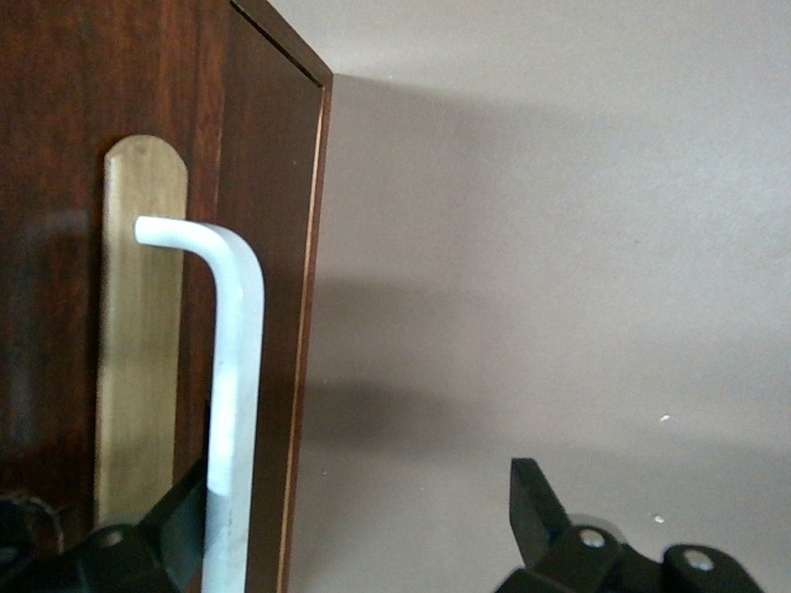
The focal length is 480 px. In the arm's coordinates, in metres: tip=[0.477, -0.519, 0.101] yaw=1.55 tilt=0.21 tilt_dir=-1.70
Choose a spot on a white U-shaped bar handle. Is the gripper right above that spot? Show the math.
White U-shaped bar handle: pixel (229, 256)
Going straight down, the gripper lands at: (421, 397)
Error right in the picture ≈ -0.024 m
Error up in the picture ≈ 0.078 m
Picture right, in the arm's axes = (cos(yaw), sin(yaw)) = (cos(1.55), sin(1.55)) = (0.021, 1.000)
Picture up, in the arm's axes = (-sin(yaw), cos(yaw)) = (-1.000, 0.021)
Move = error right × picture right + error up × picture up = -0.024 × (0.021, 1.000) + 0.078 × (-1.000, 0.021) = (-0.079, -0.022) m
Target = tip + move = (0.477, -0.519) + (-0.079, -0.022) = (0.398, -0.541) m
Length of the move = √((-0.079)² + (-0.022)²) = 0.082 m
Lined up (within 0.02 m)? 0.082 ≥ 0.02, so no
